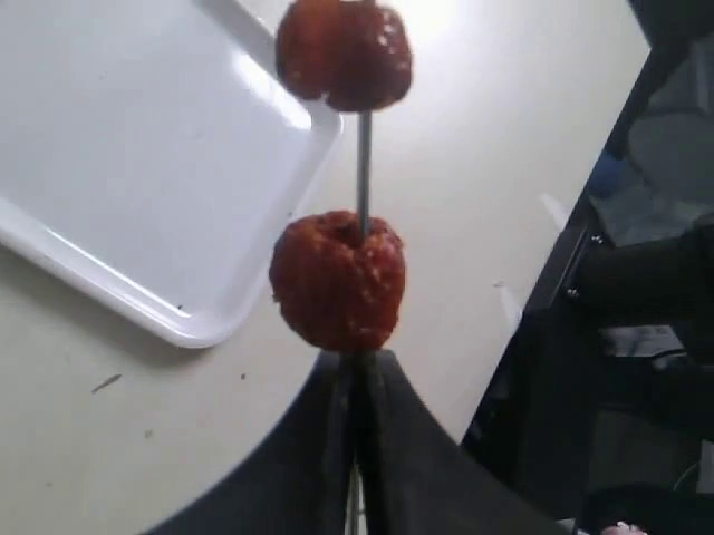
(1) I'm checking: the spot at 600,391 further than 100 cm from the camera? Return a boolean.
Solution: False
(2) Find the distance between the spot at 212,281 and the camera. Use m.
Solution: 0.299
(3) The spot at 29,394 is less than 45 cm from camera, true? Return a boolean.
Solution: True
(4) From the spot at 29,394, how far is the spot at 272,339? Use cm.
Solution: 12.1
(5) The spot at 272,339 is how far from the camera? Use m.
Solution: 0.317
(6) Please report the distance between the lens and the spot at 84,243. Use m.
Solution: 0.261
